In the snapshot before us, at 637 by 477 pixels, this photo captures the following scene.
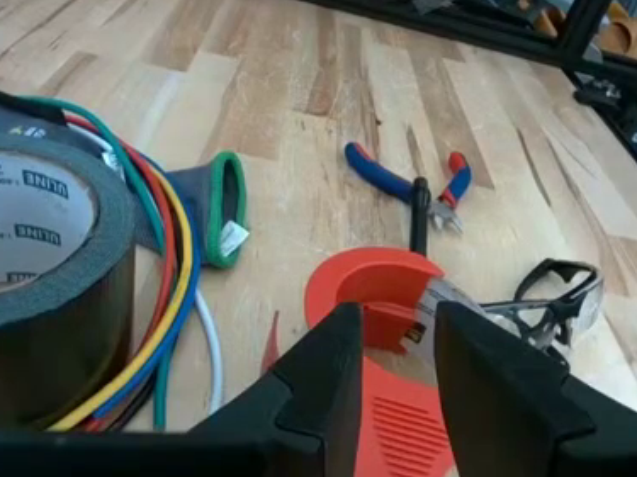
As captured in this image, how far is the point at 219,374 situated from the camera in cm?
25.0

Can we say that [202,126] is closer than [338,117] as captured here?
Yes

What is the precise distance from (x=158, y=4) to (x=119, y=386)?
0.473 metres

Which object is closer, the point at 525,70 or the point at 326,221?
the point at 326,221

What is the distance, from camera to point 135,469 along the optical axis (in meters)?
0.035

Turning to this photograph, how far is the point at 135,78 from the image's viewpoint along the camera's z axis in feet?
1.450

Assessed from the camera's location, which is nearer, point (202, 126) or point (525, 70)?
point (202, 126)

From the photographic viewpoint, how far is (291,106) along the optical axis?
470 millimetres

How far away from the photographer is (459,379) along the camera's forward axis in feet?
0.280

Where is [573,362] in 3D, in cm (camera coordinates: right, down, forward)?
(14.7, 7.1, 31.1)

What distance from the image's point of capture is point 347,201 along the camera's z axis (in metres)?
0.382

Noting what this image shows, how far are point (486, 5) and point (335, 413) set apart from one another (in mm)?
835

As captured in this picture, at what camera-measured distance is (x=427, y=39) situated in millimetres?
697

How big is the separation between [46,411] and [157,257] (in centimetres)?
10.9

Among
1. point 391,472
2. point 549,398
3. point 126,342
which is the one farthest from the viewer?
point 126,342

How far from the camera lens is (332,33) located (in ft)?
2.063

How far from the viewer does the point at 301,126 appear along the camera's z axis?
44.8 cm

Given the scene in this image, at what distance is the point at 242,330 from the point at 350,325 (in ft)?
0.625

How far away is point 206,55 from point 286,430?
495 millimetres

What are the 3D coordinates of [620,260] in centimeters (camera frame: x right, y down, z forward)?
(22.8, 1.7, 40.6)

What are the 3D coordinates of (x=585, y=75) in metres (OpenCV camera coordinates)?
(0.368, -0.225, 0.742)

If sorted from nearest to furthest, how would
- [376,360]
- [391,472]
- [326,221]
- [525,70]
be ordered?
1. [391,472]
2. [376,360]
3. [326,221]
4. [525,70]
